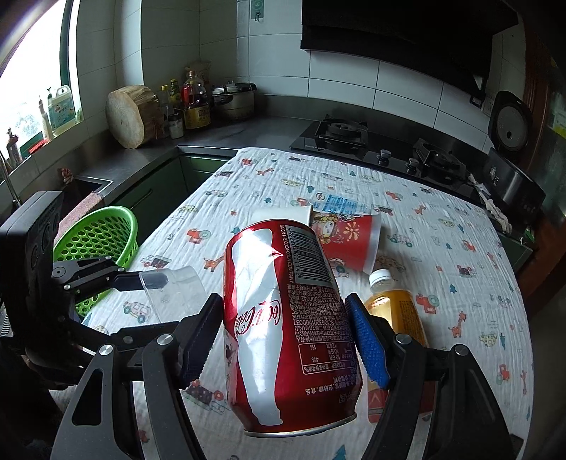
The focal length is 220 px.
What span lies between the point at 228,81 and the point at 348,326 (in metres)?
1.286

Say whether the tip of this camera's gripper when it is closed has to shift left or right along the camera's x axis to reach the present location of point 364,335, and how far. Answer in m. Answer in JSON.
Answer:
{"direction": "right", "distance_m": 0.035}

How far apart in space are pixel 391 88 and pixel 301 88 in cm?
44.6

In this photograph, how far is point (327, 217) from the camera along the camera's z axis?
284 mm

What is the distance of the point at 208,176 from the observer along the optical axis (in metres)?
0.776

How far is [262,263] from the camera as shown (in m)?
0.103

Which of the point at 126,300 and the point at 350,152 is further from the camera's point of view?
the point at 350,152

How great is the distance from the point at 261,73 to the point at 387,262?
1100mm

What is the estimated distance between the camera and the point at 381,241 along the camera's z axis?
1.146 feet

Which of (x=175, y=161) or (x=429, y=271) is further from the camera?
(x=175, y=161)

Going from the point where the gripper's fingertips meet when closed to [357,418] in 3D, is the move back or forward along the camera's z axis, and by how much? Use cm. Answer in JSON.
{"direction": "forward", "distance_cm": 3.4}

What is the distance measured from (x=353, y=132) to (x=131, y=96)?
87.7 cm

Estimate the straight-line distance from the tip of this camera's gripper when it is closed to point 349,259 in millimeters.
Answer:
161

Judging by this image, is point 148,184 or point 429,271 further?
point 148,184

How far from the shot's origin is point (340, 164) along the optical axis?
0.563 metres

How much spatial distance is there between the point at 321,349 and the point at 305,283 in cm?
3.0

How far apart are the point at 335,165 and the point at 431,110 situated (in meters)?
0.727

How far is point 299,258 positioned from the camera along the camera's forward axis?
10.4cm

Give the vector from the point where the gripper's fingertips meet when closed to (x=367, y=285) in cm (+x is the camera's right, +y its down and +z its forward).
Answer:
(11.8, 2.6, 15.9)

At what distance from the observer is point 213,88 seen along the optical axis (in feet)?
2.752

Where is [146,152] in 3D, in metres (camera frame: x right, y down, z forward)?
(-0.542, -0.354, 0.695)

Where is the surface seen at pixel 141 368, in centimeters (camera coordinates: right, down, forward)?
(-5.5, 4.9, 6.1)

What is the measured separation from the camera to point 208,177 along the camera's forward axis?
2.557ft

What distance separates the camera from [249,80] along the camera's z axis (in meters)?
0.922

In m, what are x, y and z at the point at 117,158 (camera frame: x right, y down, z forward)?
(-0.708, -0.356, 0.689)

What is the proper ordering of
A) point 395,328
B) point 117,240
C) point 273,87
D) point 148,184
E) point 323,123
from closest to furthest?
point 395,328 < point 117,240 < point 148,184 < point 323,123 < point 273,87

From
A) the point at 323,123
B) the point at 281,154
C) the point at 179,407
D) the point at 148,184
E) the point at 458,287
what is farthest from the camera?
the point at 323,123
